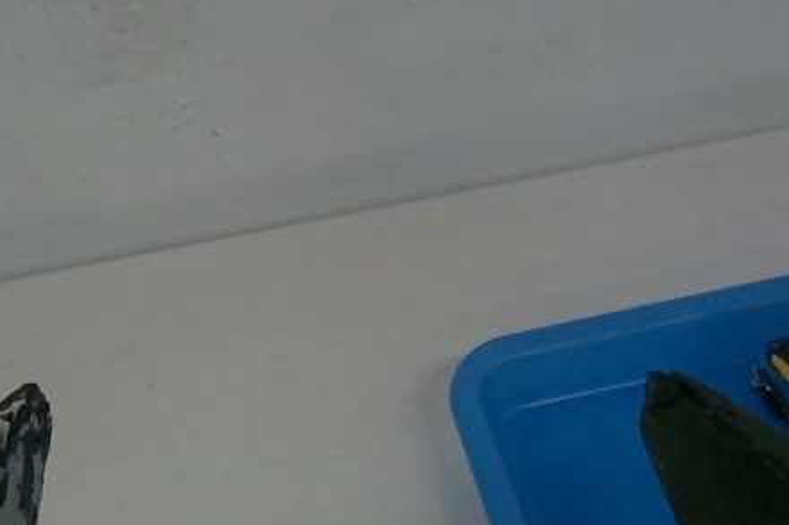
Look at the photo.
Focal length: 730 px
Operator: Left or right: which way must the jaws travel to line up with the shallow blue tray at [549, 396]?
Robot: right
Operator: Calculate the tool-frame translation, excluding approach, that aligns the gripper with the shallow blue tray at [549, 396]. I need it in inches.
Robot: right by 4.7 / down by 6.8
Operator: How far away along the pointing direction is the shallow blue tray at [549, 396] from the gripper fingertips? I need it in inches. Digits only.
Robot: 7.4
